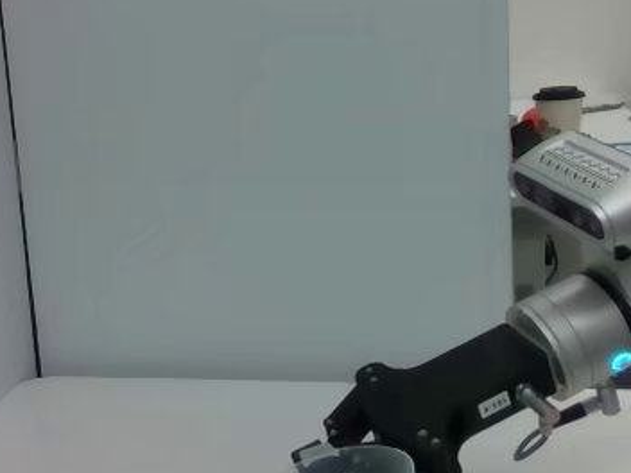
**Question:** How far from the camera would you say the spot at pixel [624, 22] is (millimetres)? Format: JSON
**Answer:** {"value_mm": 2510}

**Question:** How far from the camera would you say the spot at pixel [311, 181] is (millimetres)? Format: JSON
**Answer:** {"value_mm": 843}

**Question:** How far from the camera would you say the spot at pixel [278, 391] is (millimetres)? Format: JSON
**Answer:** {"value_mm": 853}

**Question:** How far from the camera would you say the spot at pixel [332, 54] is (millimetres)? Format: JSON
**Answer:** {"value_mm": 814}

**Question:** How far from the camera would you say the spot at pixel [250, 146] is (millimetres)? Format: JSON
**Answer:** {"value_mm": 845}

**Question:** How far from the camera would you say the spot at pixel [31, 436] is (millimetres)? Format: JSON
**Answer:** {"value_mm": 796}

